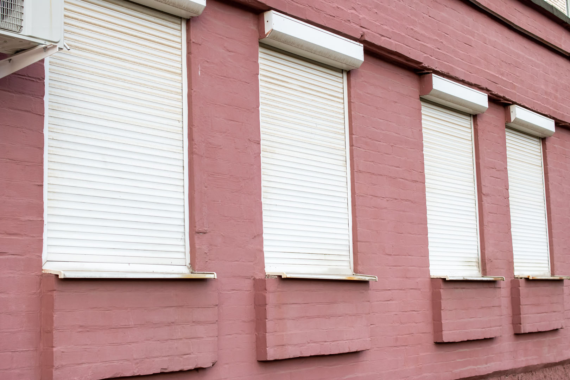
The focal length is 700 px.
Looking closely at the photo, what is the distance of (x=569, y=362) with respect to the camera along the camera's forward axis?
10.1 metres

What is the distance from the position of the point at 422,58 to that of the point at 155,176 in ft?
12.5

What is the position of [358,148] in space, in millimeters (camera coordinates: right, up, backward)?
(723, 413, -6926)

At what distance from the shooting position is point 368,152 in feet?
23.1

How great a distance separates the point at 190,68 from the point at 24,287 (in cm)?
216

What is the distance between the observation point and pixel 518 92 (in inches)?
374

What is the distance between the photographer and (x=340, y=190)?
6824mm

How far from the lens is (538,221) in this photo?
995 cm

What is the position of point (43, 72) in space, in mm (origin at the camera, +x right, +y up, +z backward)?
(-1586, 772, -4598)

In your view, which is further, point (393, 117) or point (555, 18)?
point (555, 18)

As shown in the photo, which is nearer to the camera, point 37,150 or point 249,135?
point 37,150

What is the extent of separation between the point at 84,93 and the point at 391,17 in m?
3.83

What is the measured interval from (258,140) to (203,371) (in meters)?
1.96

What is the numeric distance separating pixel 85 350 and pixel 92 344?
0.06 meters

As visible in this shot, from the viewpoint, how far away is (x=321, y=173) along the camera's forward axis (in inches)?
262

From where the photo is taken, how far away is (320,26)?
660cm

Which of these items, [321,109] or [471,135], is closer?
[321,109]

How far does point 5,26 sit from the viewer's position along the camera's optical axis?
12.9ft

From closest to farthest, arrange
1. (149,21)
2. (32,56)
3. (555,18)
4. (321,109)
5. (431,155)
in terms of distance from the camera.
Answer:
1. (32,56)
2. (149,21)
3. (321,109)
4. (431,155)
5. (555,18)

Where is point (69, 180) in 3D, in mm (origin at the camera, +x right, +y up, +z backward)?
(-1468, 64, -4762)

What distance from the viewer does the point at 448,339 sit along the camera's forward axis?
24.8 feet

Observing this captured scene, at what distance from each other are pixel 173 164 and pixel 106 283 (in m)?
1.15

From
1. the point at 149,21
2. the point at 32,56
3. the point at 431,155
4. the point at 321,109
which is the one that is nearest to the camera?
the point at 32,56
